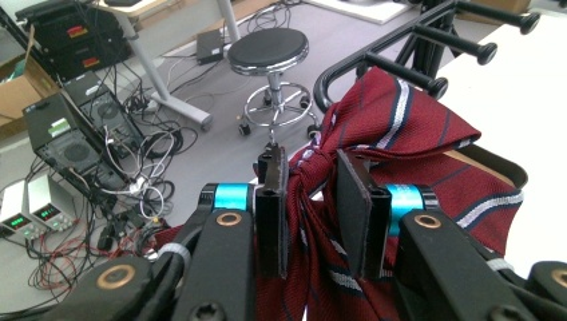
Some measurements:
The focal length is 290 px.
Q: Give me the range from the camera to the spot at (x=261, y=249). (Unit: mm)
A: 81 mm
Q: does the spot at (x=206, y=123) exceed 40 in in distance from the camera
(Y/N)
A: Y
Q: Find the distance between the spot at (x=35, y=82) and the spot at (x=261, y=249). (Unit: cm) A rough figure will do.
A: 231 cm
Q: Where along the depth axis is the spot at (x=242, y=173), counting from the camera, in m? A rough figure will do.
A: 1.30 m
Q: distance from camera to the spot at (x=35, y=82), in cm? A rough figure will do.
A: 176 cm
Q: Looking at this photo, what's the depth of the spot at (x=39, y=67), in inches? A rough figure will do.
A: 77 in
